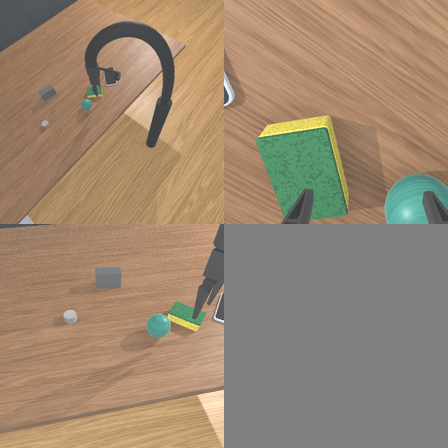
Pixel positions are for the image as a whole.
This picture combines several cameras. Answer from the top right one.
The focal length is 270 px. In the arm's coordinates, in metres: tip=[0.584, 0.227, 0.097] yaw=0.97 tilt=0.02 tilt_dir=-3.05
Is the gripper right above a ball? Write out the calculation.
Ball: at (412, 211)
Spot straight below the gripper: (365, 120)
Gap right in the image ≈ 0.040 m
Gap up in the image ≈ -0.055 m
Image right, in the arm's axes = (cos(yaw), sin(yaw)) = (cos(0.97), sin(0.97)) = (0.565, 0.825)
Image up, in the arm's axes = (-sin(yaw), cos(yaw)) = (-0.825, 0.565)
Move = gap right · image right + gap up · image up = 0.040 · (0.565, 0.825) + (-0.055) · (-0.825, 0.565) = (0.068, 0.002) m
New position = tip + move = (0.584, 0.227) + (0.068, 0.002) = (0.652, 0.229) m
Length of the move = √(0.068² + 0.002²) = 0.068 m
Lined up (within 0.02 m)? 0.068 ≥ 0.02, so no
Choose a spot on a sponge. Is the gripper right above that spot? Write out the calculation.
Sponge: at (305, 165)
Spot straight below the gripper: (365, 120)
Gap right in the image ≈ -0.052 m
Gap up in the image ≈ -0.030 m
Image right, in the arm's axes = (cos(yaw), sin(yaw)) = (cos(0.97), sin(0.97)) = (0.565, 0.825)
Image up, in the arm's axes = (-sin(yaw), cos(yaw)) = (-0.825, 0.565)
Move = gap right · image right + gap up · image up = -0.052 · (0.565, 0.825) + (-0.030) · (-0.825, 0.565) = (-0.005, -0.060) m
New position = tip + move = (0.584, 0.227) + (-0.005, -0.060) = (0.579, 0.167) m
Length of the move = √((-0.005)² + (-0.060)²) = 0.060 m
Lined up (within 0.02 m)? 0.060 ≥ 0.02, so no
